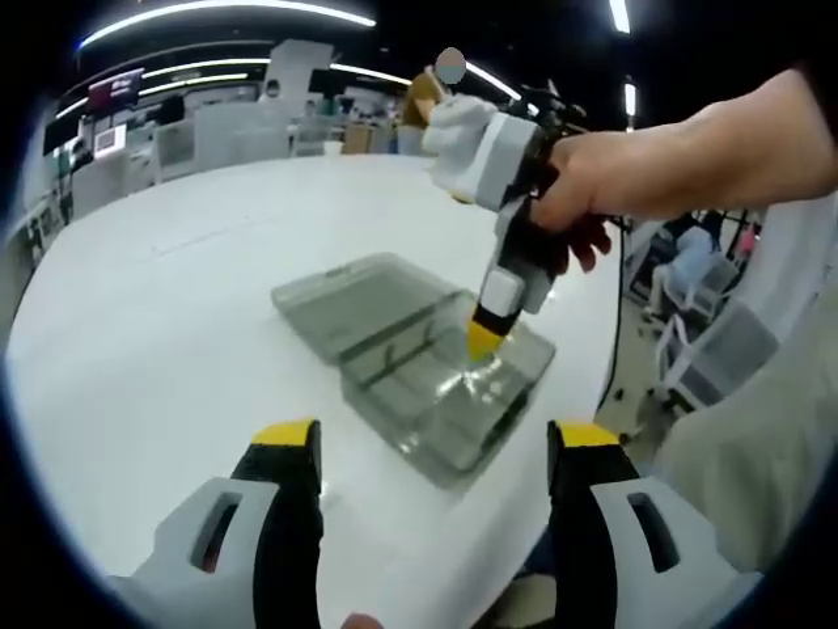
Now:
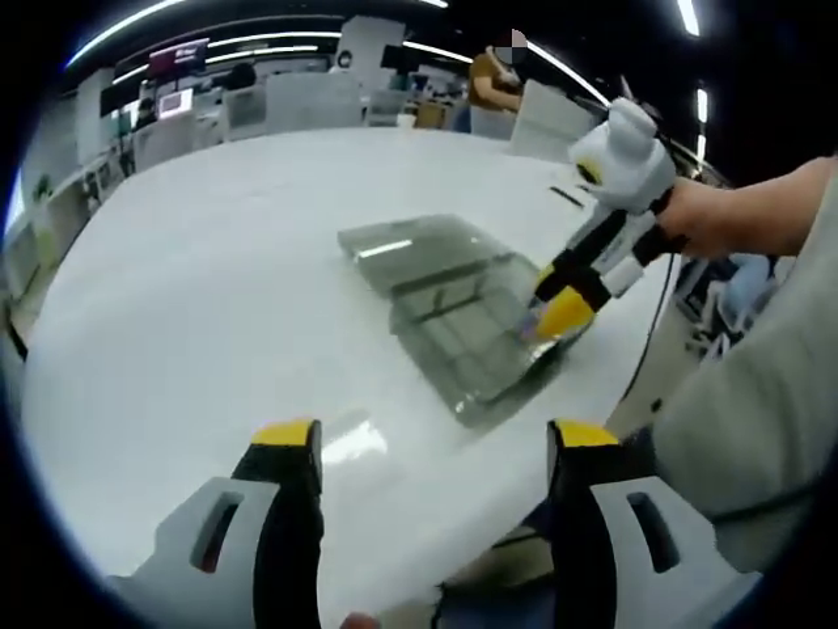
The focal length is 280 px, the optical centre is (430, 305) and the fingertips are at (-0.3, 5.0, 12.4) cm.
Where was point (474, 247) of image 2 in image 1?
[418, 290]
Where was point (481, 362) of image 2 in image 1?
[446, 417]
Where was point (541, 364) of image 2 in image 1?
[514, 409]
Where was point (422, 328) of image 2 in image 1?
[376, 391]
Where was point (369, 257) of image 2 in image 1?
[308, 315]
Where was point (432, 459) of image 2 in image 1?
[419, 529]
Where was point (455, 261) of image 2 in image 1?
[402, 311]
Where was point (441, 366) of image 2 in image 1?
[406, 431]
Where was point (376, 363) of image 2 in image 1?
[336, 438]
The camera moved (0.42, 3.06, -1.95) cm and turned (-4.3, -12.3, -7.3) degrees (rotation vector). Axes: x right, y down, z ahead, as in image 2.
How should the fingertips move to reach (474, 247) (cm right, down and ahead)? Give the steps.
Same point in image 1: (418, 290)
Lens distortion: too large to triangulate
Depth by eye ≈ 34.1 cm
Right of the camera ≈ 5.5 cm
Down from the camera ≈ -7.3 cm
From the fingertips = (right, down, depth) − fingertips = (5.5, -7.3, 34.1) − (-0.3, 5.0, 12.4) = (5.8, -12.3, 21.7) cm
If I closed now, would that point be between the fingertips? no
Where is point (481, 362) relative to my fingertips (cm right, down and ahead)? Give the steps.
Same point in image 1: (446, 417)
Lens distortion: too large to triangulate
Depth by eye ≈ 24.1 cm
Right of the camera = (x − centre x) × depth ÷ focal length = (481 − 430) × 24.1 ÷ 280 = 4.4 cm
Down from the camera = (y − centre y) × depth ÷ focal length = (362 − 305) × 24.1 ÷ 280 = 4.9 cm
From the fingertips = (right, down, depth) − fingertips = (4.4, 4.9, 24.1) − (-0.3, 5.0, 12.4) = (4.7, -0.1, 11.7) cm
If I closed now, would that point be between the fingertips? no
